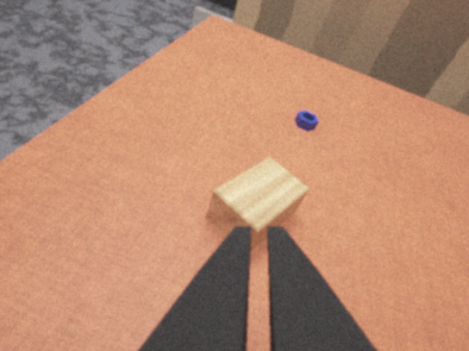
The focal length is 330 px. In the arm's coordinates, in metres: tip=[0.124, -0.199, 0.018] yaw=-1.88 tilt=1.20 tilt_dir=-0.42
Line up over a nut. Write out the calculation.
Nut: pixel (304, 123)
Where the gripper would land if lowered straight down: (228, 294)
Error right in the image ≈ 0.058 m
Error up in the image ≈ 0.173 m
Image right, in the arm's axes = (cos(yaw), sin(yaw)) = (cos(-1.88), sin(-1.88)) = (-0.304, -0.953)
Image up, in the arm's axes = (-sin(yaw), cos(yaw)) = (0.953, -0.304)
Move = error right × image right + error up × image up = 0.058 × (-0.304, -0.953) + 0.173 × (0.953, -0.304) = (0.147, -0.108) m
New position = tip + move = (0.124, -0.199) + (0.147, -0.108) = (0.271, -0.307) m
Distance to move = √(0.147² + (-0.108)²) = 0.182 m
Lined up already (within 0.02 m)? 0.182 ≥ 0.02, so no
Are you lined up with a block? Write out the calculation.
Block: pixel (256, 200)
Where the gripper would land if lowered straight down: (228, 294)
Error right in the image ≈ 0.007 m
Error up in the image ≈ 0.044 m
Image right, in the arm's axes = (cos(yaw), sin(yaw)) = (cos(-1.88), sin(-1.88)) = (-0.304, -0.953)
Image up, in the arm's axes = (-sin(yaw), cos(yaw)) = (0.953, -0.304)
Move = error right × image right + error up × image up = 0.007 × (-0.304, -0.953) + 0.044 × (0.953, -0.304) = (0.040, -0.020) m
New position = tip + move = (0.124, -0.199) + (0.040, -0.020) = (0.164, -0.219) m
Distance to move = √(0.040² + (-0.020)²) = 0.045 m
Lined up (within 0.02 m)? 0.045 ≥ 0.02, so no
